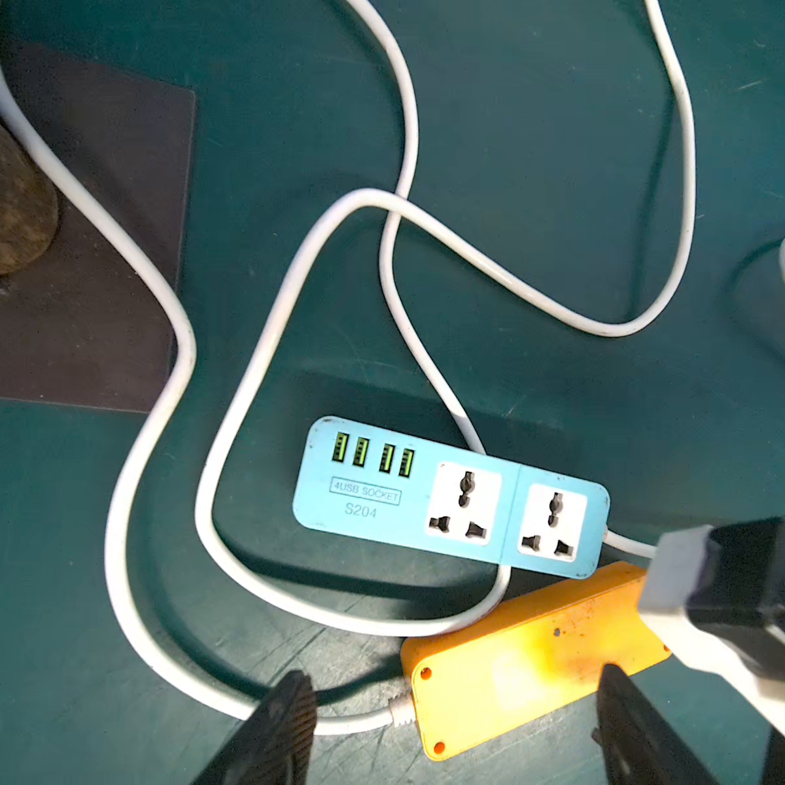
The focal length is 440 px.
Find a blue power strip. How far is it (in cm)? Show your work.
Position in the image: (448, 498)
Opposite edges: (301, 467), (602, 537)
Size in the image = sqrt((602 - 301)^2 + (537 - 467)^2) = 309 px
True size: about 15.0 cm
Distance = focal length * true size / size in the image = 440 * 15.0 / 309 = 21.4 cm
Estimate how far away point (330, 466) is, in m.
0.187
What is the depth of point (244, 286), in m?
0.214
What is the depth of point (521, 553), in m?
0.213
